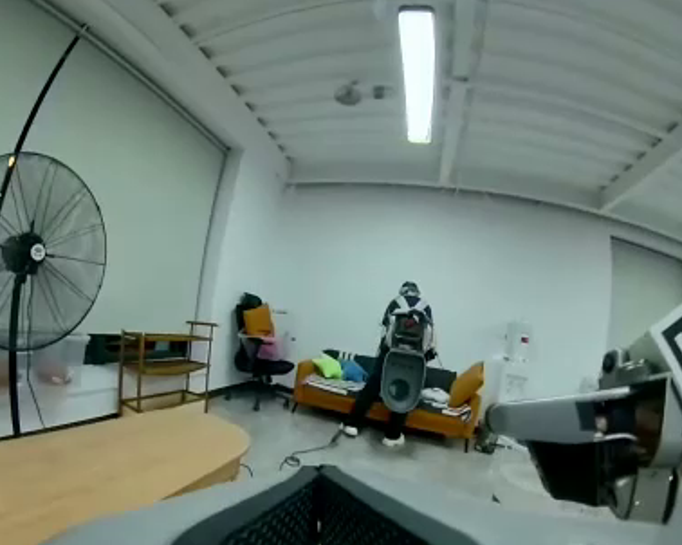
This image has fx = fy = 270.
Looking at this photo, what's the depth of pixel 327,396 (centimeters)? Approx. 229.4 centimeters.
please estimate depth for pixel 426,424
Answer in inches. Approx. 80.0 inches.
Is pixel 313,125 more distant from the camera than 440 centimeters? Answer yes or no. No.
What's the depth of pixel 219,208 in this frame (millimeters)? Approx. 2590 millimeters.
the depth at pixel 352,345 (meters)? Approx. 2.995 meters.
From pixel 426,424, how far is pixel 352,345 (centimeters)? Approx. 122.7 centimeters.
